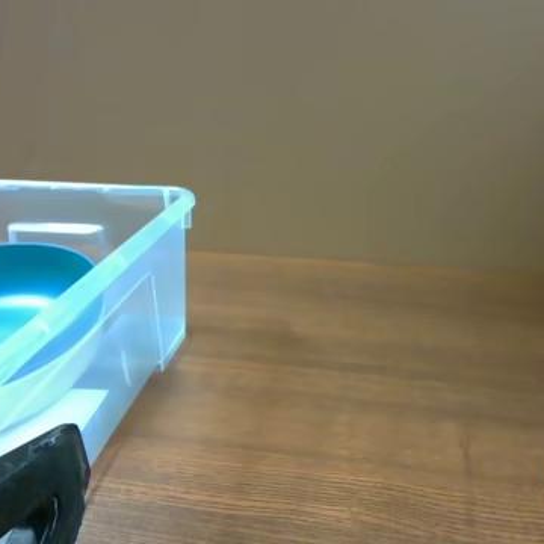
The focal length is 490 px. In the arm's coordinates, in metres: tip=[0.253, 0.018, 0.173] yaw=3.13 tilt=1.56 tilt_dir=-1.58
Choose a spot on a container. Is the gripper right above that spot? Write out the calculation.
Container: pixel (133, 318)
Going straight down, the gripper lands: below the image
Offset right in the image ~ -0.143 m
Offset up in the image ~ 0.231 m
Image right, in the arm's axes = (cos(yaw), sin(yaw)) = (cos(3.13), sin(3.13)) = (-1.000, 0.012)
Image up, in the arm's axes = (-sin(yaw), cos(yaw)) = (-0.012, -1.000)
Move = offset right * image right + offset up * image up = -0.143 * (-1.000, 0.012) + 0.231 * (-0.012, -1.000) = (0.140, -0.233) m
New position = tip + move = (0.253, 0.018) + (0.140, -0.233) = (0.393, -0.215) m
Length of the move = sqrt(0.140**2 + (-0.233)**2) = 0.272 m
Lined up (within 0.02 m)? 0.272 >= 0.02, so no
